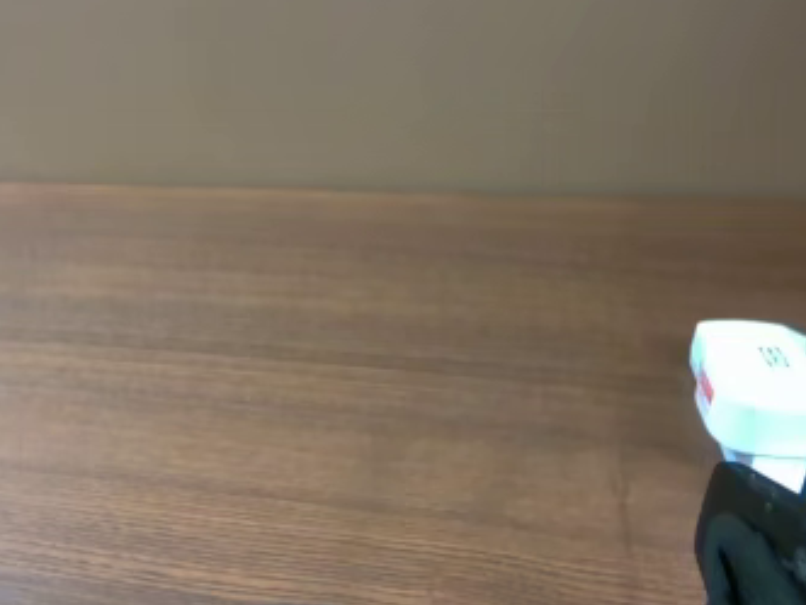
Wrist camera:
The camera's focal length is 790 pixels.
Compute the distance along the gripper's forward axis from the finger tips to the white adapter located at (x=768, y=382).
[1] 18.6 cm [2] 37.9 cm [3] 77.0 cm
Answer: [1] 18.6 cm
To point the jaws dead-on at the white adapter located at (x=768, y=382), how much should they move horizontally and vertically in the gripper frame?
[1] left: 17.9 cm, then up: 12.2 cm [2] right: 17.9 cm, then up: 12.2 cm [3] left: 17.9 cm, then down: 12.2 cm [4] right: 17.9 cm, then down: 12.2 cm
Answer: [4] right: 17.9 cm, then down: 12.2 cm
